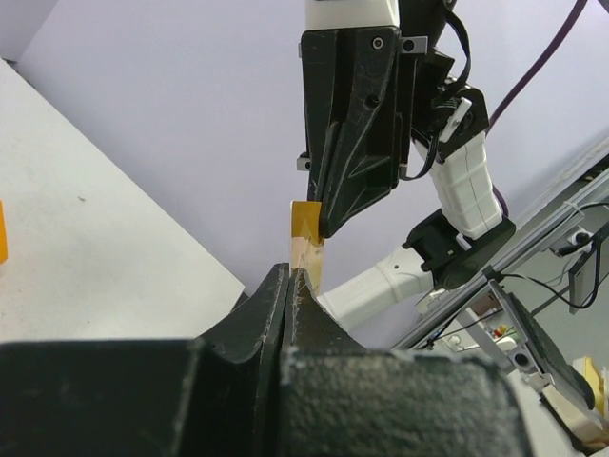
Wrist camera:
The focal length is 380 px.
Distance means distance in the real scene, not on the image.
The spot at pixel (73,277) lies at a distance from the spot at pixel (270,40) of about 22.8 inches.
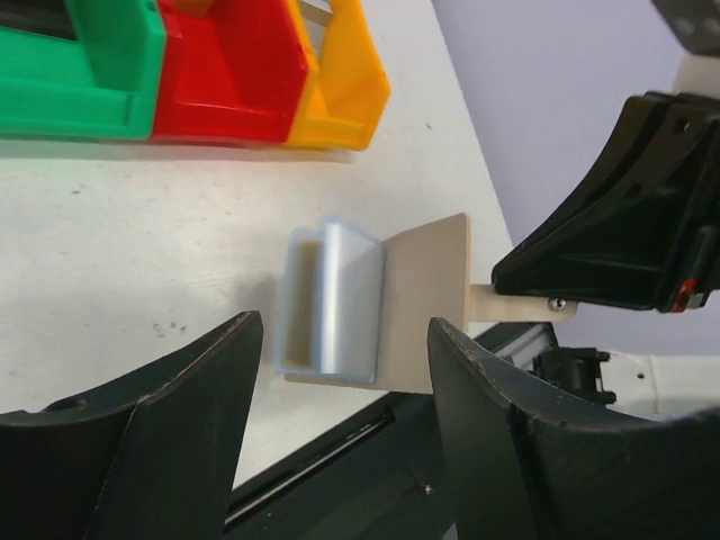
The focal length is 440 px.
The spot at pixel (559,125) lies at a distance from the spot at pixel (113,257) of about 29.3 inches.
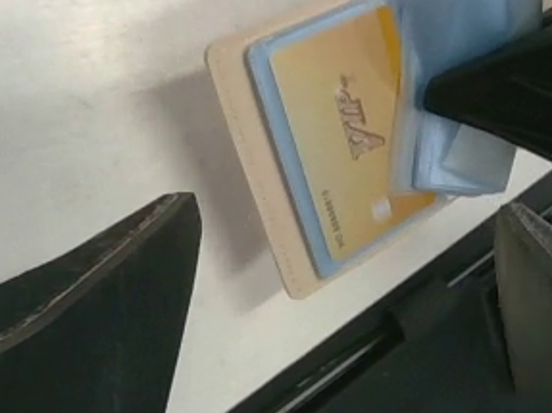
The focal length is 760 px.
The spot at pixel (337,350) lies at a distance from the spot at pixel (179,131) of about 5.3 inches.
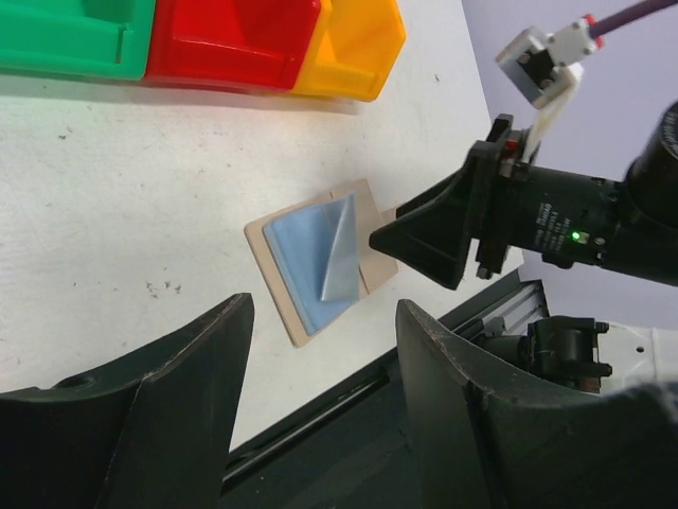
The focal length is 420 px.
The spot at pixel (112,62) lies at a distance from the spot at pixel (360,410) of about 12.7 inches.
